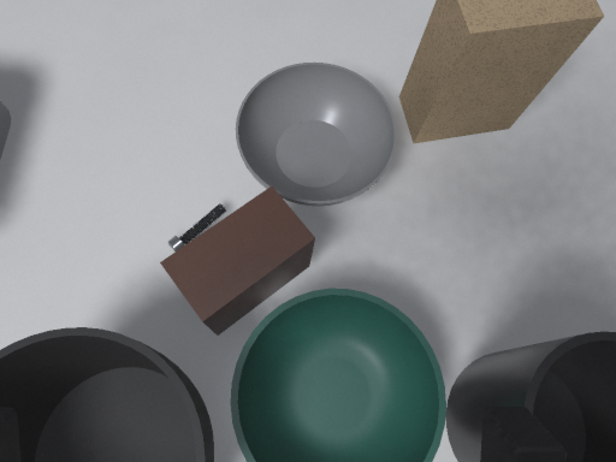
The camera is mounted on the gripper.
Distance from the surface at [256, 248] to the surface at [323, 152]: 9 cm
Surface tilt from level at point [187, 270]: 0 deg
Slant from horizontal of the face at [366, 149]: 41 deg
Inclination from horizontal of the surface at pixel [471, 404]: 90 deg
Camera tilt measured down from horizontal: 70 deg
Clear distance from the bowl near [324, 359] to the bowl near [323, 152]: 4 cm
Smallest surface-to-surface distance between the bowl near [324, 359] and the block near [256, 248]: 1 cm
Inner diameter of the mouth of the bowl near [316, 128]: 8 cm
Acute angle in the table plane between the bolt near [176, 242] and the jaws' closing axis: 44 deg
